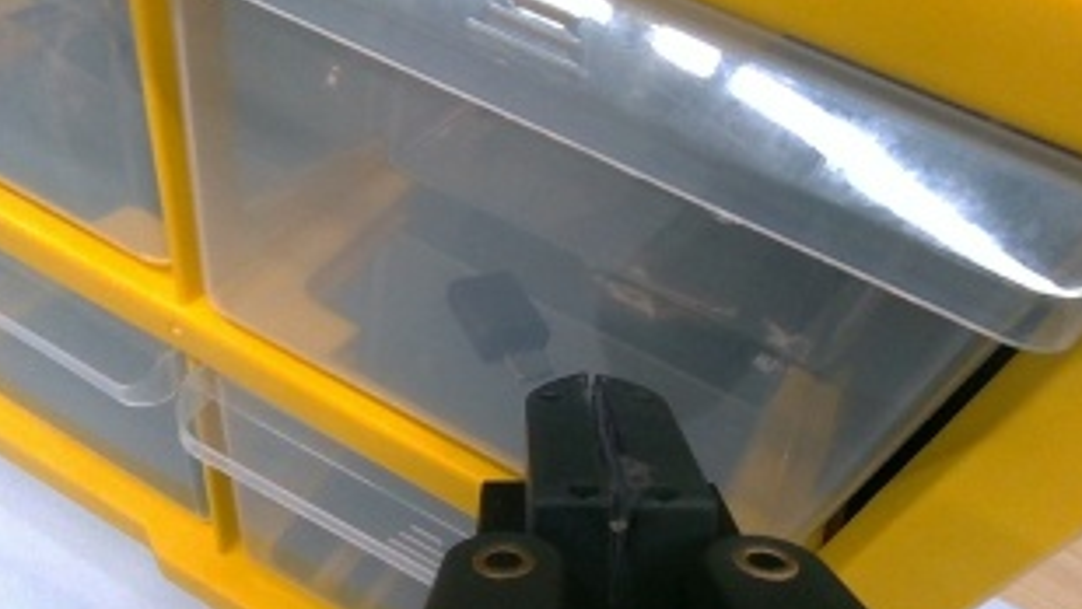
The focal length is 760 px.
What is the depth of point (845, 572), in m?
0.104
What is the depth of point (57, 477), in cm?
22.5
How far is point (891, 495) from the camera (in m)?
0.097
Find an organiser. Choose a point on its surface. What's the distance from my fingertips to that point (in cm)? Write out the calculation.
Where the fingertips would meet: at (573, 445), depth ≈ 11.2 cm
Organiser: at (807, 222), depth ≈ 7.5 cm
Ahead = object depth - fingertip depth = 7.5 - 11.2 = -3.7 cm
Right of the fingertips ≈ 2.0 cm
Down from the fingertips ≈ -2.4 cm
Distance = sqrt(ahead^2 + right^2 + down^2) = sqrt((-3.7)^2 + 2.0^2 + (-2.4)^2) = 4.8 cm
